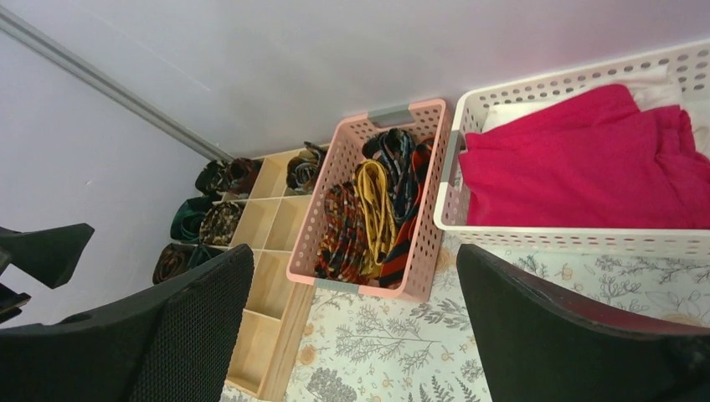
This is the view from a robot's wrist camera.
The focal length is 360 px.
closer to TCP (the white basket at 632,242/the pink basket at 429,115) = white basket
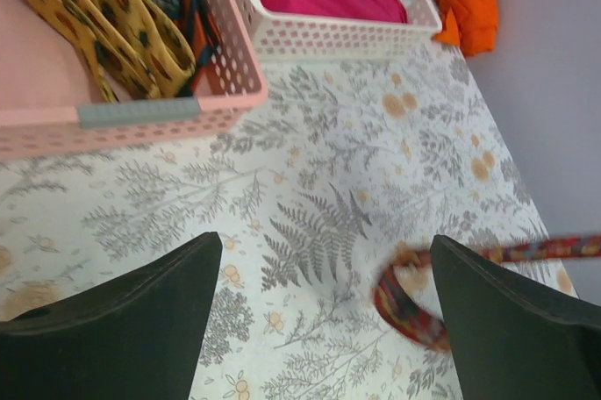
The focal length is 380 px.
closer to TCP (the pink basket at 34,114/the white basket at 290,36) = pink basket
